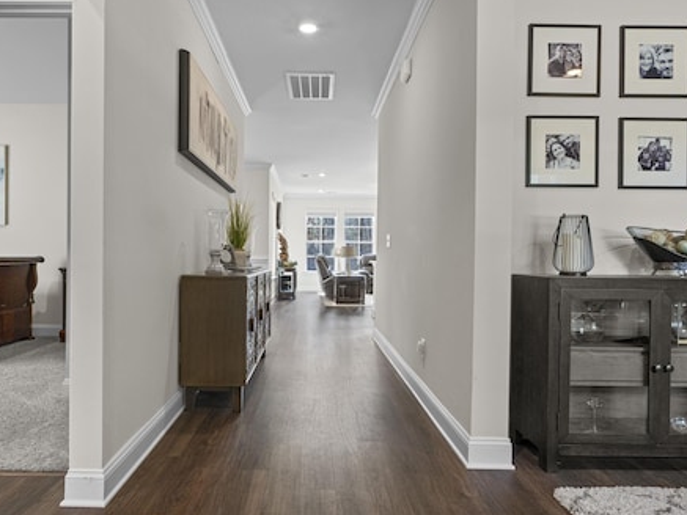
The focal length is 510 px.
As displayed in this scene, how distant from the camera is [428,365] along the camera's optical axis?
10.4ft

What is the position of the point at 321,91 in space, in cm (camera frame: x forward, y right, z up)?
(503, -22, 162)

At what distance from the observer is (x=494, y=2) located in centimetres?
231

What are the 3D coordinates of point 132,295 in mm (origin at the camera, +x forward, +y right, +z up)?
(2166, -912, -167)

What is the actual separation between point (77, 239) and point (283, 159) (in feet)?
22.4

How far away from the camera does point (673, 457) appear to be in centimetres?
230

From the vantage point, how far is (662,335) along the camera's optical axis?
90.3 inches

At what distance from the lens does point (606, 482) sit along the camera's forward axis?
7.09 ft

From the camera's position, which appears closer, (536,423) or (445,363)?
(536,423)

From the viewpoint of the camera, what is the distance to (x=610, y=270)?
267 cm

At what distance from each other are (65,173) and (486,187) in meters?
4.79

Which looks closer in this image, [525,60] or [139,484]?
[139,484]

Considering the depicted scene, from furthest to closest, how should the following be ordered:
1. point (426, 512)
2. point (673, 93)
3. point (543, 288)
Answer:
point (673, 93) > point (543, 288) > point (426, 512)

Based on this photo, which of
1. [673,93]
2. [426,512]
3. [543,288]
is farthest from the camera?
[673,93]

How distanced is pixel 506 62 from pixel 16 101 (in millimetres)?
5248

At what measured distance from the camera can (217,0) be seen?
3.28 m

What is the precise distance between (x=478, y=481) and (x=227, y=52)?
11.7 feet

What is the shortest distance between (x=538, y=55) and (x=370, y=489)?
7.26 ft

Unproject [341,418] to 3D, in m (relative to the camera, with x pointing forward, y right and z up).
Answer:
(2.89, -0.01, -0.91)

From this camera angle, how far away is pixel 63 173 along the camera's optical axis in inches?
213

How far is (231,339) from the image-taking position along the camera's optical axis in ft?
9.73

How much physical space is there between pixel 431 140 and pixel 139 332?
2007mm

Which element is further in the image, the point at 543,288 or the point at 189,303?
the point at 189,303
